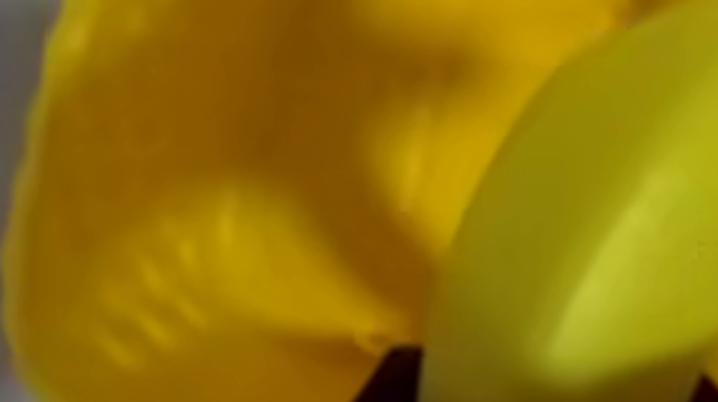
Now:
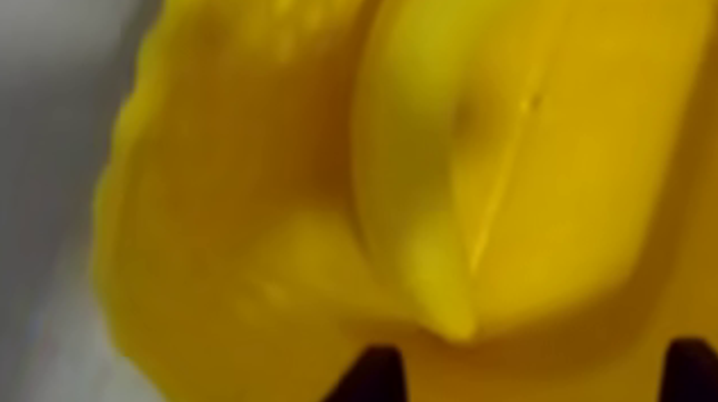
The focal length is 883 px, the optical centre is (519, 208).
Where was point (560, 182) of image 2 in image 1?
[461, 192]
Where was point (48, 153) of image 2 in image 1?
out of view
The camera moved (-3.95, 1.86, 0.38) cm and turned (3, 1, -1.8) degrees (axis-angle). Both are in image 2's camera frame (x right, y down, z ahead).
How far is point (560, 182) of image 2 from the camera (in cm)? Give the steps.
Match in image 1: (461, 192)
Lens distortion: small
With the camera's turn undone = (461, 192) rotated by (-3, -1, 1.8) degrees = (445, 236)
Parallax in x = 445 - 560 = -115 px
Pixels from centre = 445 - 519 = -74 px
Depth = (focal length × move right - pixels from centre × move ahead) / parallax = (883 × (-3.95) - (-74) × 0.38) / (-115) = (-3487.85 - (-28.12)) / (-115) = -3459.73 / (-115) = 30.1 cm
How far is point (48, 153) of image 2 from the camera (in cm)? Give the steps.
Match in image 1: out of view, so can't triangulate
Depth by eye ≈ 28.8 cm
